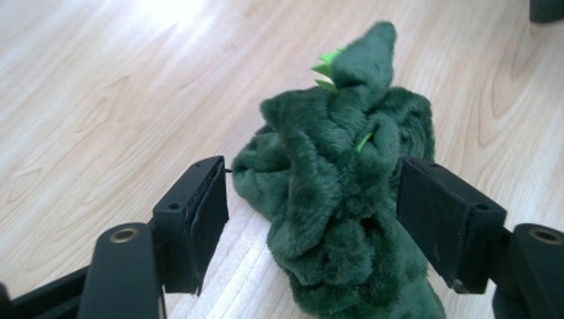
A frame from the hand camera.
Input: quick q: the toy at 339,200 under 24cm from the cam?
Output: yes
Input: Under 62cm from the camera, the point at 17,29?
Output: yes
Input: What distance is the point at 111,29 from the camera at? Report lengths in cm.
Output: approx. 26.6cm
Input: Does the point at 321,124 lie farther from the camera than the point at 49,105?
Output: no
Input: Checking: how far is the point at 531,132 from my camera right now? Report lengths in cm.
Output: approx. 20.7cm
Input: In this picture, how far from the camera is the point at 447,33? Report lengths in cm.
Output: approx. 24.1cm
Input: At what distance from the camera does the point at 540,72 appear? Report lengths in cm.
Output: approx. 22.3cm
